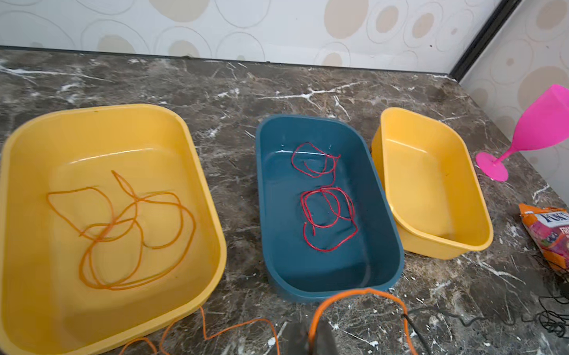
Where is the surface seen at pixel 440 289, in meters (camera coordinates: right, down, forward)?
(0.217, 0.146, 0.343)

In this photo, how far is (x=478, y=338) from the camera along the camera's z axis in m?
0.314

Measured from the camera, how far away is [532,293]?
0.366m

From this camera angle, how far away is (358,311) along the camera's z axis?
0.309 meters

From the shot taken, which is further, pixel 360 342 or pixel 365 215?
pixel 365 215

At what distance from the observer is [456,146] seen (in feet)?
1.460

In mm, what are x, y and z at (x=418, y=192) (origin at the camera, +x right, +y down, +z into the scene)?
(232, 24, 435)

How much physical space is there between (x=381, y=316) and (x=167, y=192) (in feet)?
0.995

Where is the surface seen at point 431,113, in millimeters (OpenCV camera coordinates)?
(344, -139, 592)

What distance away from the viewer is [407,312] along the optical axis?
1.037 feet

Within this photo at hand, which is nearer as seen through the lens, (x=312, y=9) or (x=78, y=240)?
(x=78, y=240)

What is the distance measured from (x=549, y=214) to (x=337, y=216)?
1.362 ft

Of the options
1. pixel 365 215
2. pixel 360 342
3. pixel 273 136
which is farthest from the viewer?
pixel 273 136

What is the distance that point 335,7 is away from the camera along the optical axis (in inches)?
22.09

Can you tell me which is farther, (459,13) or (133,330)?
(459,13)

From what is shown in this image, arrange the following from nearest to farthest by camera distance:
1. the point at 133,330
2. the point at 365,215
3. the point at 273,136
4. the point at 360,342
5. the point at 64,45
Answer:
the point at 133,330 → the point at 360,342 → the point at 365,215 → the point at 273,136 → the point at 64,45

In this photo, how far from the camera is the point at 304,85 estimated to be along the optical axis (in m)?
0.554

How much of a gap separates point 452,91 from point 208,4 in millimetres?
618

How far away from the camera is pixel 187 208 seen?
344 millimetres

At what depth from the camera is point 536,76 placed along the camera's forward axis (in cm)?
59.4

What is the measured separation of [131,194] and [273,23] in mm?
416

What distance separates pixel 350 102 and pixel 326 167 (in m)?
0.196

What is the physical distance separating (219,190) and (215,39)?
13.06 inches
